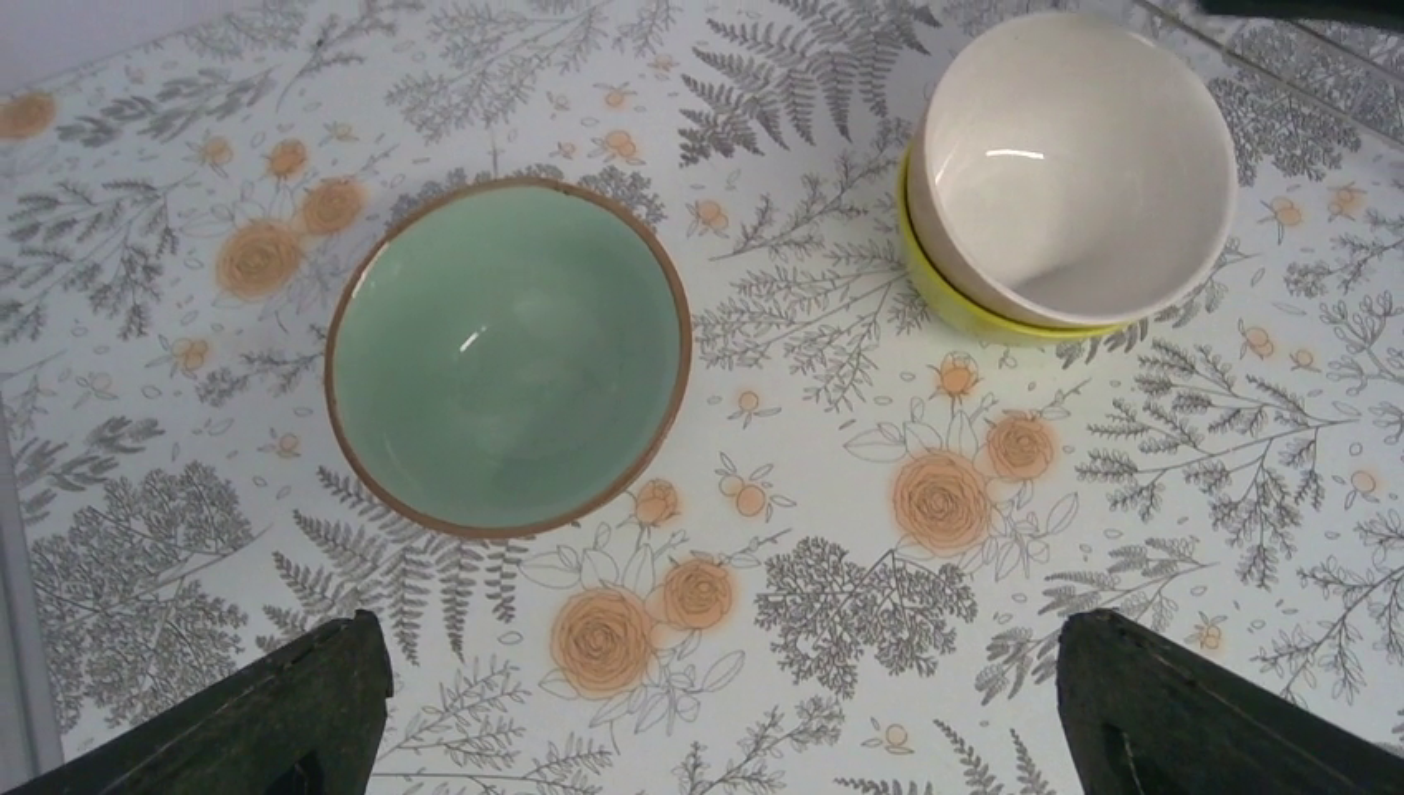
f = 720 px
Q1. Suppose the yellow-green bowl located at 957,308 gets flicked horizontally so it crosses the whole picture before leaving. Does it go left or right?
A) left B) right
A1. A

Q2. To shove the yellow-green bowl located at 957,308 toward the middle of the image, which side of it do you press on, right or left?
A) left B) right
A2. B

